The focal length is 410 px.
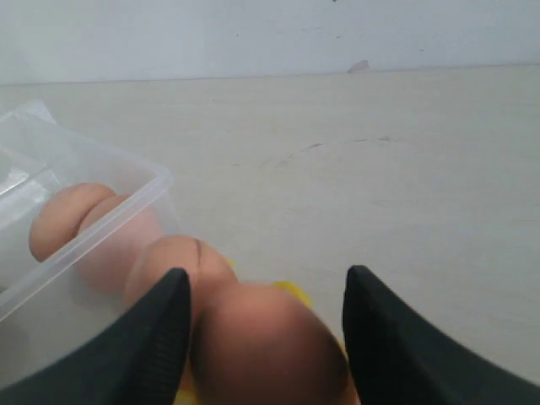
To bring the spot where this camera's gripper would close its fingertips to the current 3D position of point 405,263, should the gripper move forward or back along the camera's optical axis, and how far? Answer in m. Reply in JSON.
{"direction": "forward", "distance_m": 0.080}

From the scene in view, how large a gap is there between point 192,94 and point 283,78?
0.109 metres

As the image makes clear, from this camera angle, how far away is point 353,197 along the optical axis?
25.0cm

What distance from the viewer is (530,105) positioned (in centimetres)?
27.5

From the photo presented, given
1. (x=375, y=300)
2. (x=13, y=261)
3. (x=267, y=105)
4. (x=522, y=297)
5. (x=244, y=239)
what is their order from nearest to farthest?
(x=375, y=300) < (x=522, y=297) < (x=244, y=239) < (x=13, y=261) < (x=267, y=105)

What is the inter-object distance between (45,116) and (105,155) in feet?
0.483

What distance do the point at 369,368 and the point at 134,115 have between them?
43.8 centimetres

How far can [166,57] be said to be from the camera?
518mm

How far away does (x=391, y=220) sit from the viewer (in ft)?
0.740

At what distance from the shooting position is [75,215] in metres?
0.244

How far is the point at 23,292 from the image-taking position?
17.1 cm

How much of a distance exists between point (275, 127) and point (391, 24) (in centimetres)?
12.9

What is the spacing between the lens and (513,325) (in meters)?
0.162

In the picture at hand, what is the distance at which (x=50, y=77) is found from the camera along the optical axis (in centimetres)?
68.7

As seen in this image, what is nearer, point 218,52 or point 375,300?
point 375,300

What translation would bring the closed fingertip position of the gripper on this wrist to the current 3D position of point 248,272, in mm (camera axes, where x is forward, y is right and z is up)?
(103, -10, -16)

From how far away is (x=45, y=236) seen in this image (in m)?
0.238

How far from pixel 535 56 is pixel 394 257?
0.217m

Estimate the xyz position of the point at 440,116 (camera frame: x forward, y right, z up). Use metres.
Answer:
(0.295, 0.121, 0.048)

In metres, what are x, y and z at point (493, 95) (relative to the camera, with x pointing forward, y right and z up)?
(0.296, 0.158, 0.063)

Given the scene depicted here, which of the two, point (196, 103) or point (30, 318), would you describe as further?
point (196, 103)

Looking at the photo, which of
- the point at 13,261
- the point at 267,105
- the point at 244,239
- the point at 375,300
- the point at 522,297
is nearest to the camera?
the point at 375,300

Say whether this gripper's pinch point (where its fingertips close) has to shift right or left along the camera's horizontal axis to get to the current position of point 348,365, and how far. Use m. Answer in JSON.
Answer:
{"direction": "right", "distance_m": 0.021}

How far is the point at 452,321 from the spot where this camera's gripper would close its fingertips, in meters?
0.093

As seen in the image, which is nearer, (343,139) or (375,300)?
(375,300)

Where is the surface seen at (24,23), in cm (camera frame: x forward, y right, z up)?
(62.7, -36.4, 24.1)

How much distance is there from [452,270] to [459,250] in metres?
0.013
